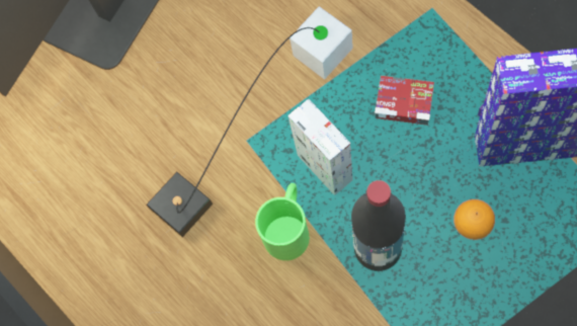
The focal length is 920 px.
Along the viewing direction, how far away is the box at (562, 102)? [feet] Answer: 4.1 feet
Along the viewing direction, how far away is the spot at (324, 139)? [feet] Answer: 4.4 feet
Along the viewing direction, how far away is the bottle at (378, 228)? [feet] Answer: 4.1 feet
Along the viewing direction, how far away is the mug at (283, 226)? [feet] Answer: 4.9 feet
Along the viewing direction, how far away is the spot at (52, 44)? [feet] Answer: 5.3 feet
Along the viewing direction, how far away is the spot at (69, 44)? [feet] Answer: 5.3 feet
Need the closer of the spot at (79, 12) and the spot at (332, 175) to the camera. Answer: the spot at (332, 175)
